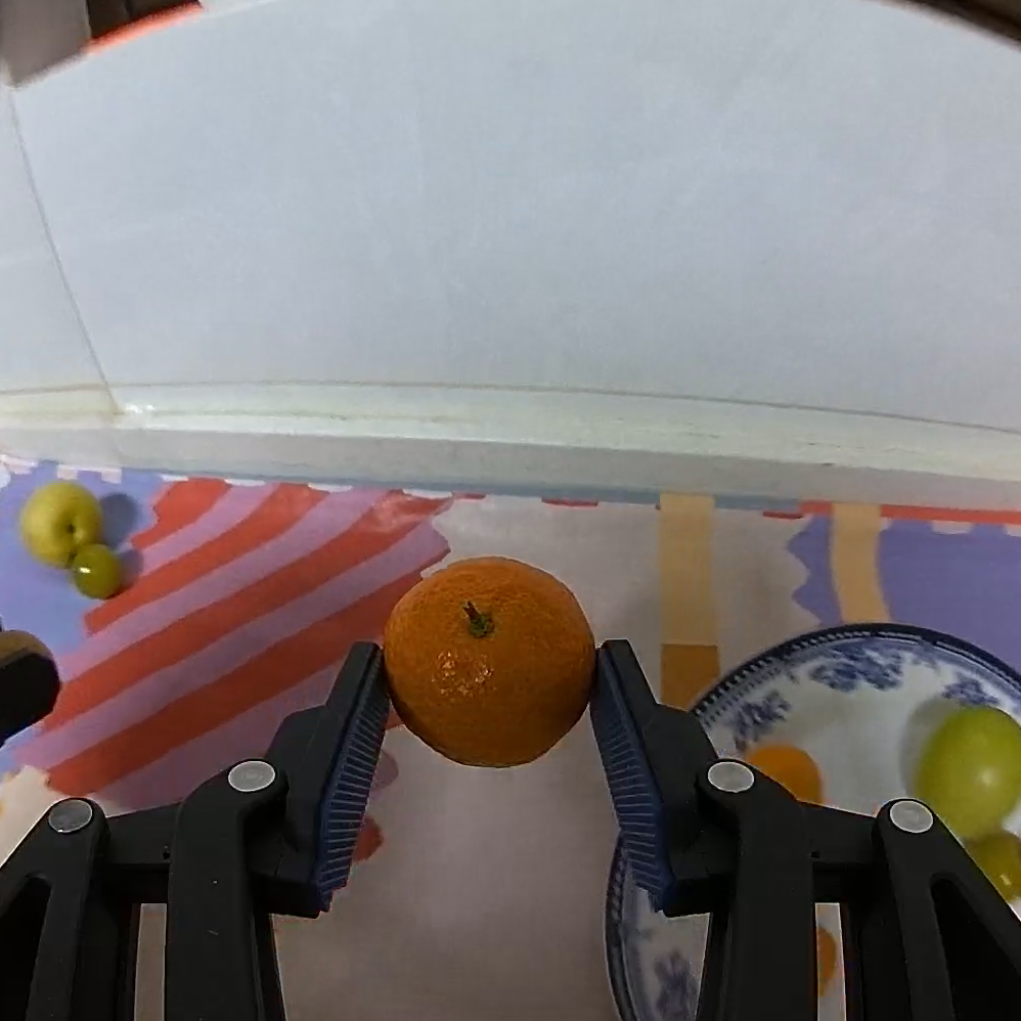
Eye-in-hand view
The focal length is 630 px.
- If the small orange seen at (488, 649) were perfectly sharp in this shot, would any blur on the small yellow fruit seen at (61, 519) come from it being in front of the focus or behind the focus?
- behind the focus
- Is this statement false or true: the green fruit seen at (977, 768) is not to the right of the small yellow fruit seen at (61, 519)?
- false
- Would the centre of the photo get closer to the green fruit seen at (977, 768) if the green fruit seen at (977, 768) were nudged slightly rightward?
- no
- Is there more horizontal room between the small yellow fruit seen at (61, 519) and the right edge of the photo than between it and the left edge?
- yes
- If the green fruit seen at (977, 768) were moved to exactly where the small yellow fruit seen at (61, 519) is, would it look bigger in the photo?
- no
